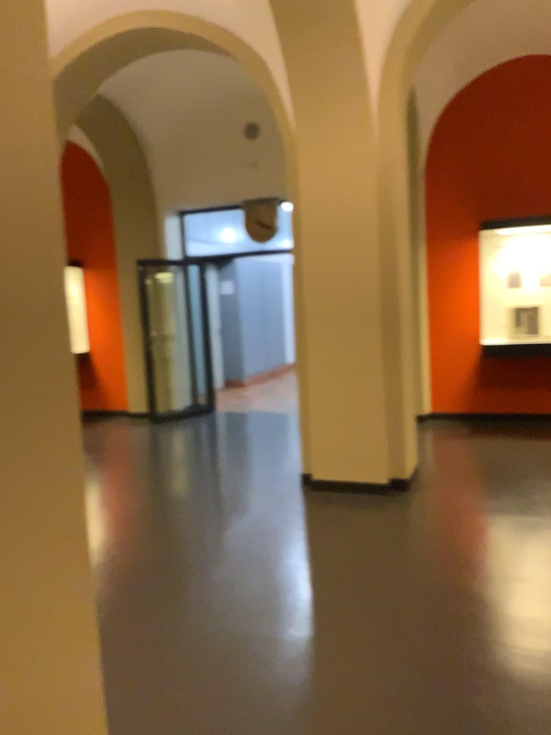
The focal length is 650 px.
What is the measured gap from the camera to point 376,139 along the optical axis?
4.48m

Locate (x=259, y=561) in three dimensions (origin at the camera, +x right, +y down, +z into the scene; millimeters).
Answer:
(-86, 1075, 3602)

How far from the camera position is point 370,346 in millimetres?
4683

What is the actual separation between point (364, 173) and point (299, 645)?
122 inches

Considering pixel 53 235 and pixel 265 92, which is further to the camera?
pixel 265 92

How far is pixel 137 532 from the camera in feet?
13.9

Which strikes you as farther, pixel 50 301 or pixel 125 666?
pixel 125 666

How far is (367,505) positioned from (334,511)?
0.82 feet

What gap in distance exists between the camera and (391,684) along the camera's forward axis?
8.07 feet

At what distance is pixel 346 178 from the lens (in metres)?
4.49

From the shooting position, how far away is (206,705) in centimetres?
238

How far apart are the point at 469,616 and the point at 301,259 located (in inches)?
105

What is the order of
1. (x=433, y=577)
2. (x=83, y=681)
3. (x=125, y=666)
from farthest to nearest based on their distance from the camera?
(x=433, y=577), (x=125, y=666), (x=83, y=681)

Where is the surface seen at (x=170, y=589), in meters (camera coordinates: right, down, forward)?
(-0.54, 1.14, 3.34)

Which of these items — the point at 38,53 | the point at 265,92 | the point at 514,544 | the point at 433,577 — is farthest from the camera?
the point at 265,92

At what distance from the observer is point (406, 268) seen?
454 centimetres

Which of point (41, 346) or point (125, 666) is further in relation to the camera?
point (125, 666)

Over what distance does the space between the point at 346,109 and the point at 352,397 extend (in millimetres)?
1996

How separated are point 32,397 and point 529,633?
2510mm

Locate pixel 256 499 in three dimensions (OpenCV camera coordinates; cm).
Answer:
(-13, 95, 469)

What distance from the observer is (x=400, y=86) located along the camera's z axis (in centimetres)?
441

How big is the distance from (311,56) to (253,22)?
1.51 feet

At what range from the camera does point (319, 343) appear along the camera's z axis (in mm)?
4676
